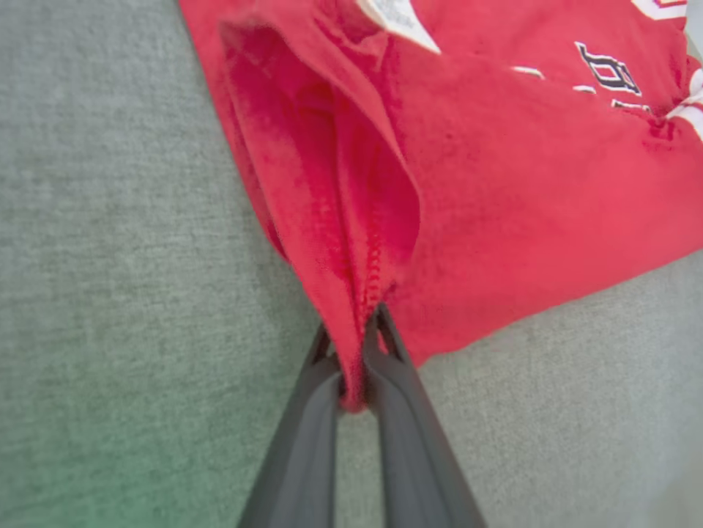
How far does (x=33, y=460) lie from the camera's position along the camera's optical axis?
0.215ft

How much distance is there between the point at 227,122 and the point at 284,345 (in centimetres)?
6.1

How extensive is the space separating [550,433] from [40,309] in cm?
16.7

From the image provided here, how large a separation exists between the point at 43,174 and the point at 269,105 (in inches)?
2.15

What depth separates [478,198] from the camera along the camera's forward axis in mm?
128

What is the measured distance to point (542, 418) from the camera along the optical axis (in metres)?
0.140

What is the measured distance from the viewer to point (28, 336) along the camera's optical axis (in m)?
0.069

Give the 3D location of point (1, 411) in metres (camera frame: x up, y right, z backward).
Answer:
(-0.028, -0.066, -0.065)

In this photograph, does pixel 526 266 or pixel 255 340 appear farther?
pixel 526 266

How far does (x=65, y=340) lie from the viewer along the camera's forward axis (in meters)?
0.071

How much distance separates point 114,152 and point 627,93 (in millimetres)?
271

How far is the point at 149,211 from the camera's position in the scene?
3.28 inches

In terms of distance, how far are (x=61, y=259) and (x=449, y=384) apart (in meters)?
0.112

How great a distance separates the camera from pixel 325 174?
0.321ft

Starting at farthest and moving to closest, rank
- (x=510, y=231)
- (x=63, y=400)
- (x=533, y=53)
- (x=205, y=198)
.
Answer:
(x=533, y=53)
(x=510, y=231)
(x=205, y=198)
(x=63, y=400)

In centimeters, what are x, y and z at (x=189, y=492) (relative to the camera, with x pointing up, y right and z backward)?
(-5.0, -3.6, -7.9)

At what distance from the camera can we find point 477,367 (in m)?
0.127

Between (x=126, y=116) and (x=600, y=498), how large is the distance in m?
0.228

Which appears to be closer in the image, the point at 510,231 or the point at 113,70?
the point at 113,70

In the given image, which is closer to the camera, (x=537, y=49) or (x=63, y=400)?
(x=63, y=400)

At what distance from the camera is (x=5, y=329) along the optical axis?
68 mm

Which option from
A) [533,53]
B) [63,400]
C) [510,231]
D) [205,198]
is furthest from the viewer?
[533,53]

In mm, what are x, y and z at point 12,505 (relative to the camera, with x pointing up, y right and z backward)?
(-45, -63, -63)
